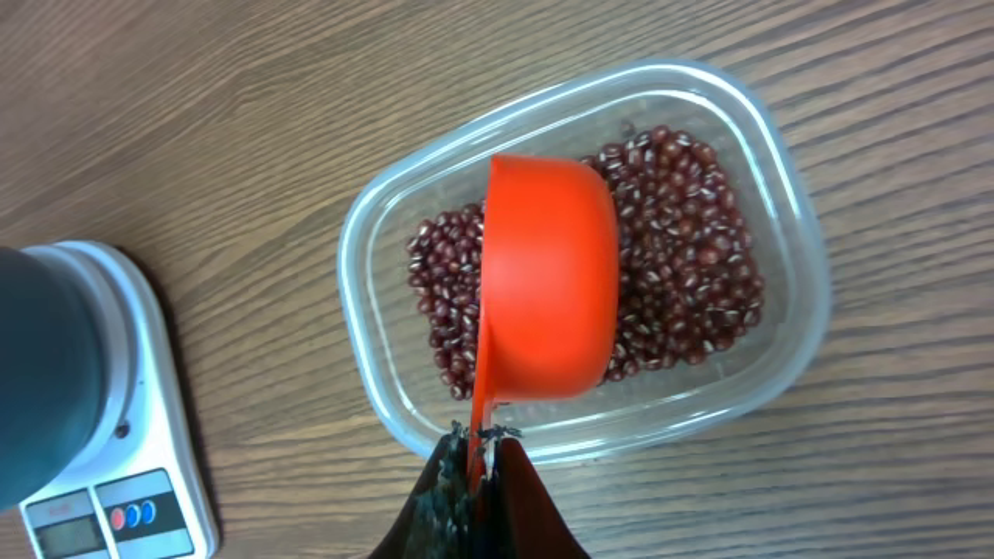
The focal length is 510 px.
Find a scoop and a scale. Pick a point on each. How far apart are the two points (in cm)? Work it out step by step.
Scoop: at (550, 239), depth ≈ 10.3 cm
Scale: at (121, 510), depth ≈ 31.4 cm
Gap in the image plane ≈ 28.9 cm
Depth gap = 31.4 - 10.3 = 21.1 cm
Total distance = sqrt(gap in the image plane^2 + depth gap^2) = sqrt(28.9^2 + 21.1^2) = 35.8 cm
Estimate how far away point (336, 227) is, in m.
0.284
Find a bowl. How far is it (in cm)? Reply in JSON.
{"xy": [654, 409], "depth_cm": 16.1}
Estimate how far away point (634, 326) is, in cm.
20.4
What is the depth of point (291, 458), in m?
0.293
